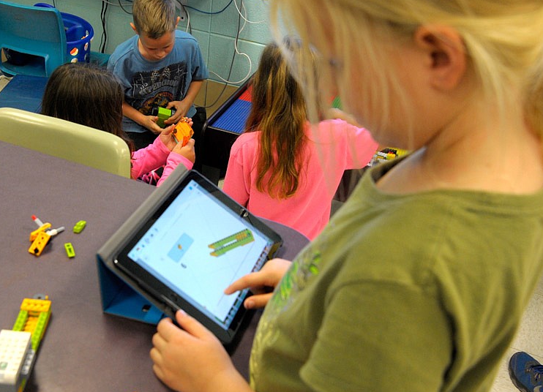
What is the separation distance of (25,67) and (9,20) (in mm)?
242

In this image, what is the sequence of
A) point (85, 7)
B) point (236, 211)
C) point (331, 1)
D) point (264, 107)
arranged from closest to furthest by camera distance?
1. point (331, 1)
2. point (236, 211)
3. point (264, 107)
4. point (85, 7)

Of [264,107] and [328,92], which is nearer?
[328,92]

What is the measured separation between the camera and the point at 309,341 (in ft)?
1.52

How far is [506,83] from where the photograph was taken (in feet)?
1.14

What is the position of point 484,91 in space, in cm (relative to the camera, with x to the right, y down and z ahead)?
(15, -7, 35)

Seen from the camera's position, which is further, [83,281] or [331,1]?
[83,281]

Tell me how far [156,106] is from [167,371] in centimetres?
189

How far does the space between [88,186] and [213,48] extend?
7.38 ft

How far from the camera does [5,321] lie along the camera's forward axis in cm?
64

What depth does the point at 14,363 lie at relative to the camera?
0.55m

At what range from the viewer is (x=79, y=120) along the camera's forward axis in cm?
152

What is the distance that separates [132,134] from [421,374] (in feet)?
6.70

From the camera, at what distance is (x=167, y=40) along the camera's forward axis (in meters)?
2.10

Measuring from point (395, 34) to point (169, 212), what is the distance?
43 cm

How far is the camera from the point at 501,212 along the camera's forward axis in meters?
0.36

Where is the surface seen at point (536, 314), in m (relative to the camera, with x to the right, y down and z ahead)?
(1.07, 0.48, 1.98)

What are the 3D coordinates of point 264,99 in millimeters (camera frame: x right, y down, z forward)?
(-19, -256, 1299)

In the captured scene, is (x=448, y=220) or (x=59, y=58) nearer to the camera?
(x=448, y=220)

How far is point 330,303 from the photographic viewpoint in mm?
400

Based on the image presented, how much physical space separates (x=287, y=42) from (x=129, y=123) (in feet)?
6.11

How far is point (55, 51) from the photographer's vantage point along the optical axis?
7.14 feet

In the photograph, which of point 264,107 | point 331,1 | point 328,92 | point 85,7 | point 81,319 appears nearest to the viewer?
point 331,1
